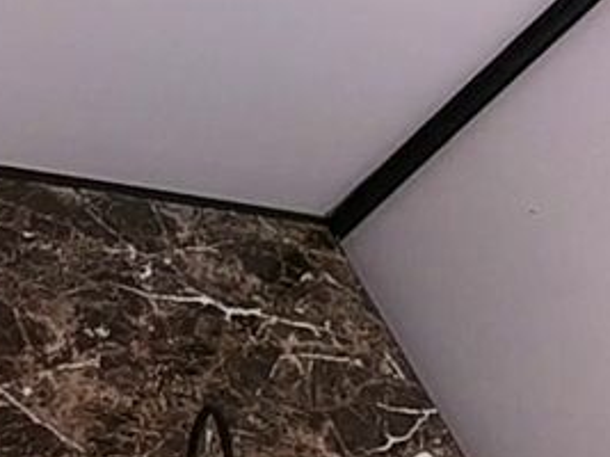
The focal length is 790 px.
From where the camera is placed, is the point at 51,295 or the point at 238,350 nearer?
the point at 51,295

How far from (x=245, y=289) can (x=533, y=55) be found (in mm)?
489

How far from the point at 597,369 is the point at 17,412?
68.3 centimetres

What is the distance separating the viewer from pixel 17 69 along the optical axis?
649 mm

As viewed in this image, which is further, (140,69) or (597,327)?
(597,327)

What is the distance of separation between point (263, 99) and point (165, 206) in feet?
0.521

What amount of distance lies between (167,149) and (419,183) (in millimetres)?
404

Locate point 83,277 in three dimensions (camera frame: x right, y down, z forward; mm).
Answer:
(-198, 42, 681)

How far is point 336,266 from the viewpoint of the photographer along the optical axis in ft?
3.357

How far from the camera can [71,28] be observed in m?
0.646

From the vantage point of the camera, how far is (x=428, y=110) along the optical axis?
1042 millimetres

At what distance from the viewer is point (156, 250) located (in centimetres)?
78.4

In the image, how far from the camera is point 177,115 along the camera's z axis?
0.808 m

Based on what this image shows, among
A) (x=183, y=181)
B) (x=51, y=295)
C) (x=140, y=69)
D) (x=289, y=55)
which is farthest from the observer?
(x=183, y=181)

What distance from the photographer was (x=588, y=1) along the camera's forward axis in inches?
37.15

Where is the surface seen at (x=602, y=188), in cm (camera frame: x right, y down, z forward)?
(36.9, -5.2, 93.0)

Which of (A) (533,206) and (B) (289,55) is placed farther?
(A) (533,206)

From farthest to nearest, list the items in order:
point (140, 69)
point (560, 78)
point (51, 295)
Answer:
point (560, 78)
point (140, 69)
point (51, 295)

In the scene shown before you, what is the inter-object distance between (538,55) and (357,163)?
0.283 meters

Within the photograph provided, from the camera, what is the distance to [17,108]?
2.241 feet

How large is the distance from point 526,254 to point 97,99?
1.873 feet

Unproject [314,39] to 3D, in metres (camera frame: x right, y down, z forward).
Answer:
(0.009, -0.199, 0.814)

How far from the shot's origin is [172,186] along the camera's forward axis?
900 millimetres
